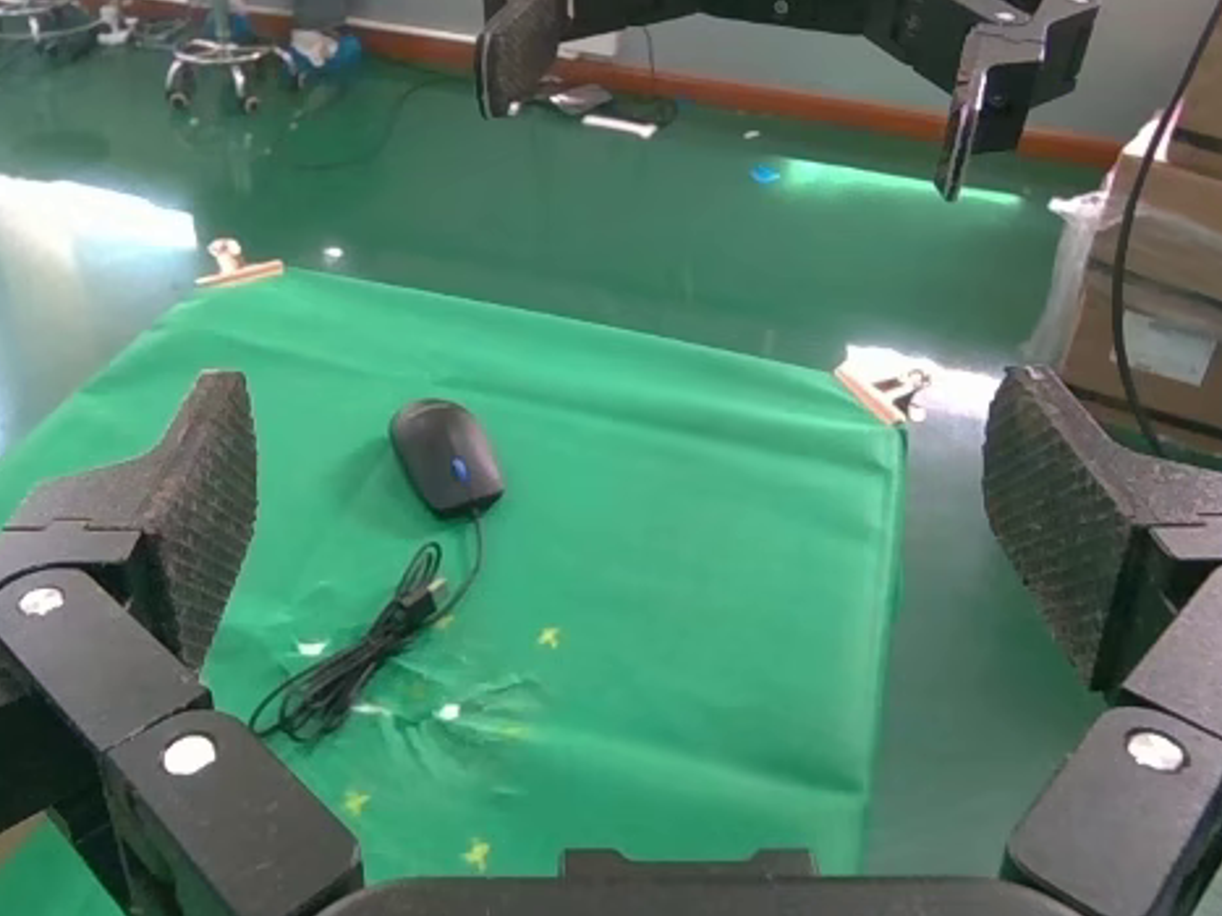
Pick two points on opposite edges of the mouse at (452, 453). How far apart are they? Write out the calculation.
Physical span ≈ 5.4 cm
Edges: (408, 476), (486, 437)
Apparent span = √((486 − 408)² + (476 − 437)²) = 87 px
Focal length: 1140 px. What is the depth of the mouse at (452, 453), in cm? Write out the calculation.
Distance from the camera = focal length × physical span / apparent span = 1140 × 5.4 / 87 = 70.8 cm
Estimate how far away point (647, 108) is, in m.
3.192
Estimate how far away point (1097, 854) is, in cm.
7.5
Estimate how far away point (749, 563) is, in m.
0.671
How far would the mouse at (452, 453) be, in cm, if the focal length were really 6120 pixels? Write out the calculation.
Distance from the camera = focal length × physical span / apparent span = 6120 × 5.4 / 87 = 379.9 cm
